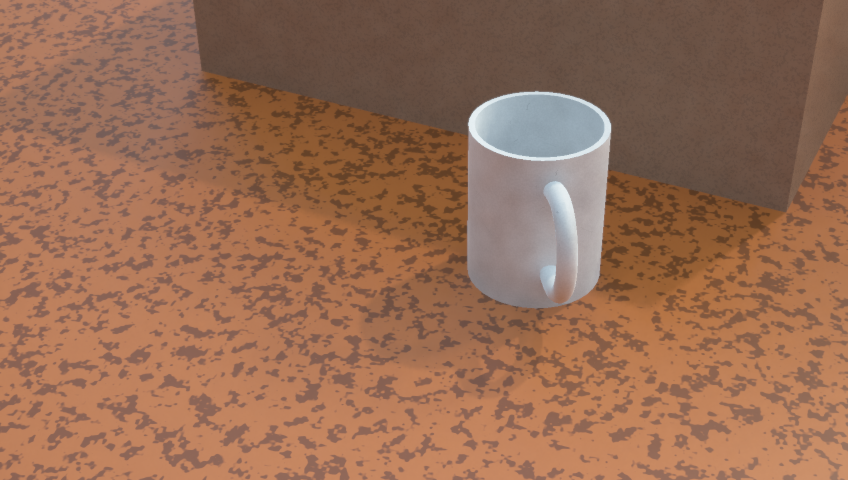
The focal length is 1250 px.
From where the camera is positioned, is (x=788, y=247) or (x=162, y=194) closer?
(x=788, y=247)

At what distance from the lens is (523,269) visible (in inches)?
24.34

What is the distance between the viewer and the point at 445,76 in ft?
2.502

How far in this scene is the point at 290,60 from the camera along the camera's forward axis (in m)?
0.814

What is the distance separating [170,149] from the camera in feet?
2.520

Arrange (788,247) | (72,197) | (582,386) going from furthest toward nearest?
(72,197) → (788,247) → (582,386)

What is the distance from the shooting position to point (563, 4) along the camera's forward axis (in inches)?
27.53

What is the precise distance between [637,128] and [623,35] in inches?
2.24

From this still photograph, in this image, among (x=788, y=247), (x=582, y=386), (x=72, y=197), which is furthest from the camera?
(x=72, y=197)

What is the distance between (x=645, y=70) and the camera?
69.6cm

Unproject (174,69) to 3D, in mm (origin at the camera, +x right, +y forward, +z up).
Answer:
(-171, 859, 117)

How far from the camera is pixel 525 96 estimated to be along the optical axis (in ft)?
2.090

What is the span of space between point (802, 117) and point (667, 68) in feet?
0.252

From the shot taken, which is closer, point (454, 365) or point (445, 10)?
point (454, 365)

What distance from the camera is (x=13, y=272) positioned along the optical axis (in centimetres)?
66.2

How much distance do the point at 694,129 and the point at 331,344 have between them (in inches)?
9.61

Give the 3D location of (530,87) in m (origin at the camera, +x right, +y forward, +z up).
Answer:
(0.063, 0.738, 0.090)

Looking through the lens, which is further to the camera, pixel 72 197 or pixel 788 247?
pixel 72 197

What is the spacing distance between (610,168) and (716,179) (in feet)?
0.209

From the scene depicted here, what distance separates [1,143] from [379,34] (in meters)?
0.244

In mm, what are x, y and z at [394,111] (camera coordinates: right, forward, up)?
(-19, 795, 82)

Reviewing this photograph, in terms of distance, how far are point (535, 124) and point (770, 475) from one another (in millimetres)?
216

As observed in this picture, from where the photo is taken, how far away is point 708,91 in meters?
0.685
